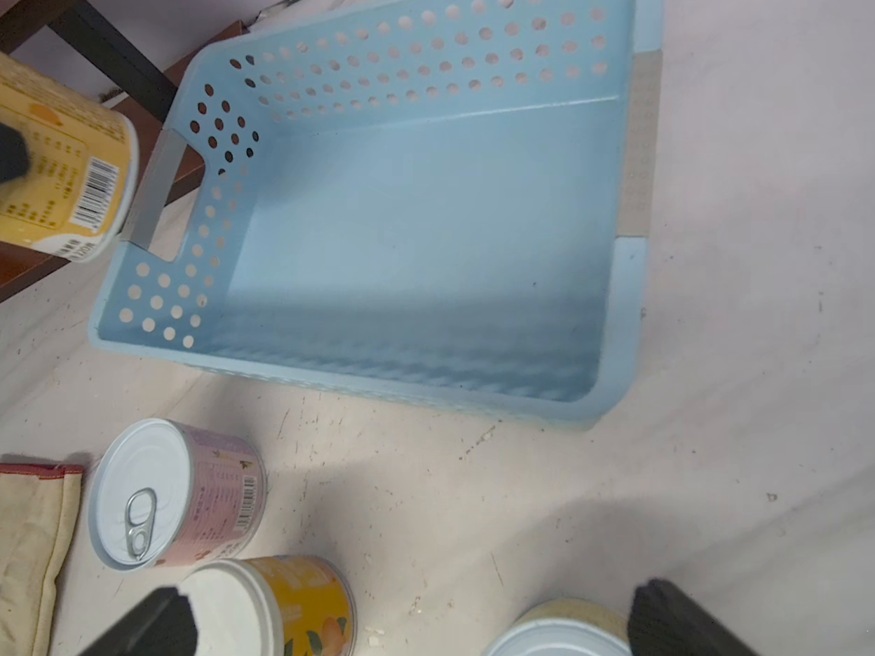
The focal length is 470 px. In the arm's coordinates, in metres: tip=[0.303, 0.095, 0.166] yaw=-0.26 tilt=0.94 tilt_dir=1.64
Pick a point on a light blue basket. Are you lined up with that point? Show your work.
Light blue basket: pixel (411, 254)
Where the gripper would land, going straight down: (538, 583)
Gap right in the picture ≈ -0.061 m
Gap up in the picture ≈ 0.180 m
Picture right, in the arm's axes = (cos(yaw), sin(yaw)) = (cos(-0.26), sin(-0.26)) = (0.966, -0.257)
Picture up, in the arm's axes = (-sin(yaw), cos(yaw)) = (0.257, 0.966)
Move = gap right · picture right + gap up · picture up = -0.061 · (0.966, -0.257) + 0.180 · (0.257, 0.966) = (-0.013, 0.190) m
New position = tip + move = (0.303, 0.095) + (-0.013, 0.190) = (0.290, 0.285) m
Length of the move = √((-0.013)² + 0.190²) = 0.190 m
Lined up (within 0.02 m)? 0.190 ≥ 0.02, so no
